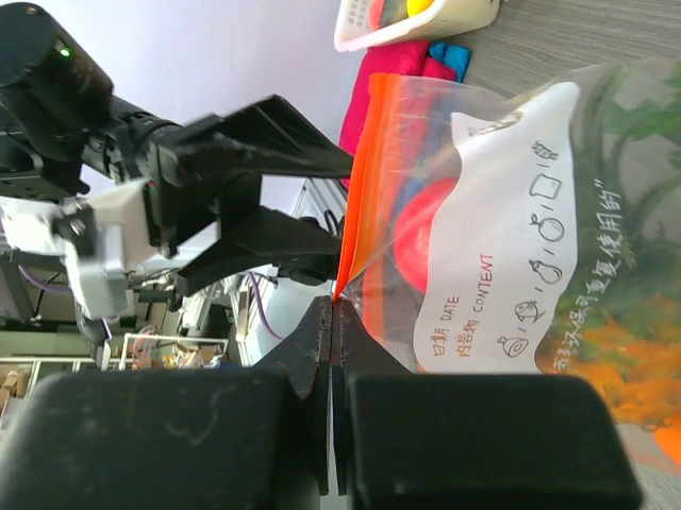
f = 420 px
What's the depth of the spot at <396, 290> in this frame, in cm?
Roughly 14.9 cm.
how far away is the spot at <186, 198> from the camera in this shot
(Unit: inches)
Roughly 10.4 in.
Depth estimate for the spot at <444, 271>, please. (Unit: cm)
Roughly 15.0 cm.
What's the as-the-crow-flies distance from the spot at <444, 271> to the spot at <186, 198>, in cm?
Roughly 18.1 cm.
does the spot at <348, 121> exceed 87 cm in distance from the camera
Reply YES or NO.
NO.
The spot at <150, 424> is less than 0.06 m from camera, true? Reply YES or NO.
YES.
